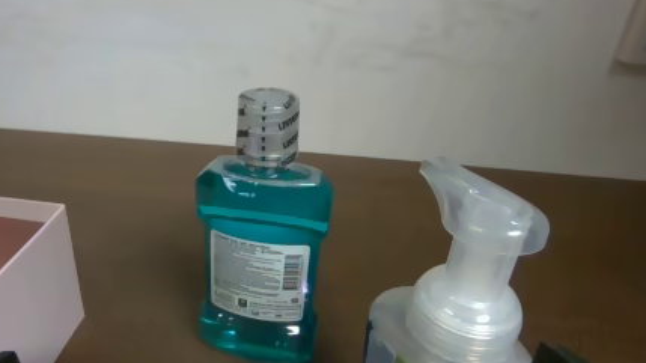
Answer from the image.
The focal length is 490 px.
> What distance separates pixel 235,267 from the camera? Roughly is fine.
About 0.28 m.
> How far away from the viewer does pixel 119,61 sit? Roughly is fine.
0.57 m, roughly.
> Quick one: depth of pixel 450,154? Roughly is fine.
That's 0.64 m.
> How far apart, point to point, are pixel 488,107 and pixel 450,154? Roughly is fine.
About 0.07 m, straight-line.
